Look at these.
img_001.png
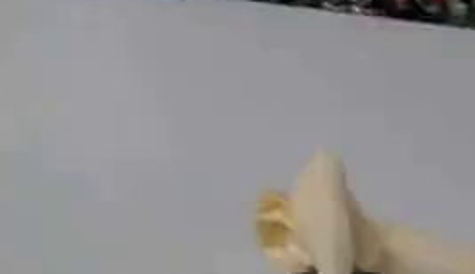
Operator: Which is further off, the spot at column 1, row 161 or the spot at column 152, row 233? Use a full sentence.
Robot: Of the spot at column 1, row 161 and the spot at column 152, row 233, the more remote from the camera is the spot at column 1, row 161.
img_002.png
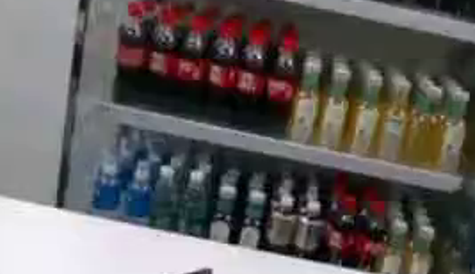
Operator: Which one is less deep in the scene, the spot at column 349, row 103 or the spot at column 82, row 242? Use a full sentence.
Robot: Of the spot at column 349, row 103 and the spot at column 82, row 242, the lower depth value goes to the spot at column 82, row 242.
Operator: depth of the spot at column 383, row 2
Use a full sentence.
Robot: The distance between the camera and the spot at column 383, row 2 comes out to 131.7 centimeters.
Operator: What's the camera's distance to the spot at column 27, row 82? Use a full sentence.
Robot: Seen from the camera, the spot at column 27, row 82 lies at a depth of 207.9 centimeters.
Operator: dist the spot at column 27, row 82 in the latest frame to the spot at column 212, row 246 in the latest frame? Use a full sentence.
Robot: The spot at column 27, row 82 in the latest frame and the spot at column 212, row 246 in the latest frame sit about 161.3 centimeters from each other.
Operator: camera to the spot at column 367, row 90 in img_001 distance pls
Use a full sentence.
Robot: The depth of the spot at column 367, row 90 in img_001 is 45.7 centimeters.
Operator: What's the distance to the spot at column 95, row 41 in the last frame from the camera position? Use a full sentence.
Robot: Measured from the camera, the spot at column 95, row 41 in the last frame is 134.5 centimeters away.
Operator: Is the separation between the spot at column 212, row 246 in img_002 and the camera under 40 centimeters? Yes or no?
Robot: no
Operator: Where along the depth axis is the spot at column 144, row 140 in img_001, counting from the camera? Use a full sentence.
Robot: The estimated depth of the spot at column 144, row 140 in img_001 from the camera is 37.8 centimeters.
